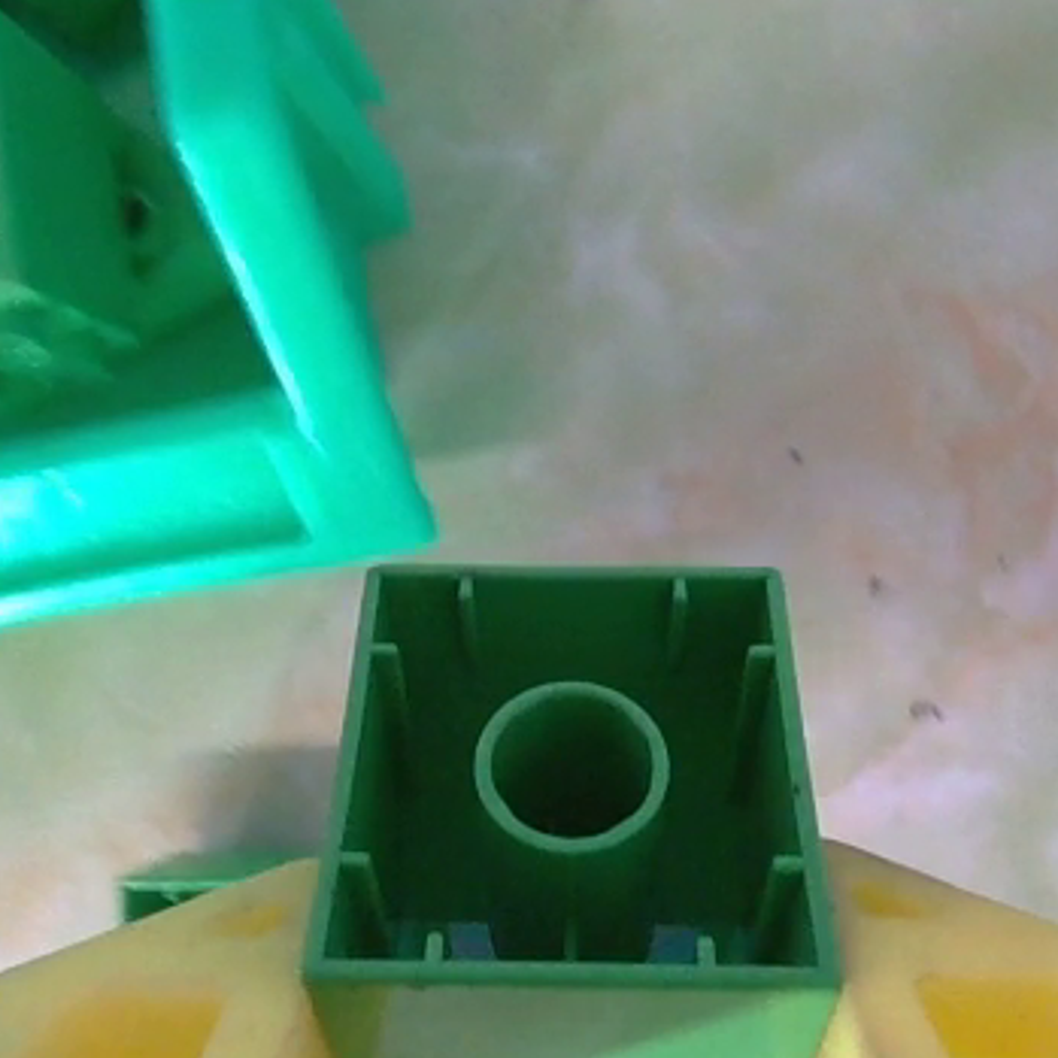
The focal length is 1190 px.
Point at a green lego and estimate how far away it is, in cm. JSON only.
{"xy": [574, 856], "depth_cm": 7.6}
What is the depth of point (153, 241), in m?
0.172
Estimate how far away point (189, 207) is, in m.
0.172
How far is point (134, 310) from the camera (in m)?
0.169
